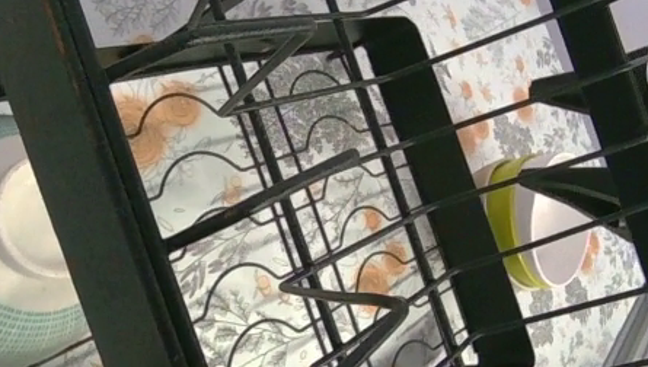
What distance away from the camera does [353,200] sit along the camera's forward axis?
49.8cm

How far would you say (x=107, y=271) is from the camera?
0.273 ft

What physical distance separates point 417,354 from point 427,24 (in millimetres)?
321

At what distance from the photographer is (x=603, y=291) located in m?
0.783

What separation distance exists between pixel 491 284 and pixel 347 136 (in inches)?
6.22

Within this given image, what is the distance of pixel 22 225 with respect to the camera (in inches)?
8.56

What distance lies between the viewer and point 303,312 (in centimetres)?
43.6

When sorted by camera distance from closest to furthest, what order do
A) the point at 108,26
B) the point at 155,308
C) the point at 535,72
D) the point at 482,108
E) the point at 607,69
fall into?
the point at 155,308
the point at 607,69
the point at 108,26
the point at 482,108
the point at 535,72

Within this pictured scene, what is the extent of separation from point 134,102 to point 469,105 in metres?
0.385

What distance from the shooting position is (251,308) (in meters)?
0.404

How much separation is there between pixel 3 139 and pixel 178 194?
0.157 meters

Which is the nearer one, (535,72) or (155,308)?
(155,308)

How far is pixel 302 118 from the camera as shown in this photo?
0.474 metres

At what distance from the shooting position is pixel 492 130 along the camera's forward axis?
679mm

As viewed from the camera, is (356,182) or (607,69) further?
(356,182)

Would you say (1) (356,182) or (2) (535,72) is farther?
(2) (535,72)

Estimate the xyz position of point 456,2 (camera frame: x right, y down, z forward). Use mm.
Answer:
(140, -193, 684)

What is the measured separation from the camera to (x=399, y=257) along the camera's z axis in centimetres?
52.2

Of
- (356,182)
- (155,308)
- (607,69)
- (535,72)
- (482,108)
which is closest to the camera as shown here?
(155,308)

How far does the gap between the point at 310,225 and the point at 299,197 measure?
0.022m

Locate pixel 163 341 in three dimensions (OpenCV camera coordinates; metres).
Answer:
(-0.021, 0.021, 0.081)

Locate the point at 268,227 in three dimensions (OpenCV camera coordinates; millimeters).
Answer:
(-38, 30, 429)

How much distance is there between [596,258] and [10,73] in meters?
0.806
